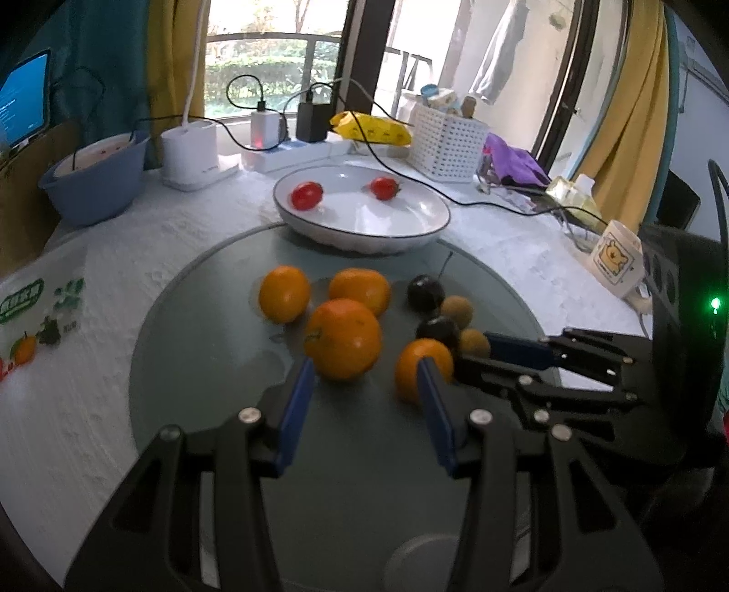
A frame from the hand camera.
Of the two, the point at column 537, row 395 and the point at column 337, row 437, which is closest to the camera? the point at column 537, row 395
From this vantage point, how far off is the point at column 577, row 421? ~9 cm
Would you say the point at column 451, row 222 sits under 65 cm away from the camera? yes
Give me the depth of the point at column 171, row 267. ~19 cm
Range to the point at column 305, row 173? ~29 cm
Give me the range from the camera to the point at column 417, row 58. ~162 cm
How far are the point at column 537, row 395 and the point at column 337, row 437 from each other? ~10 cm
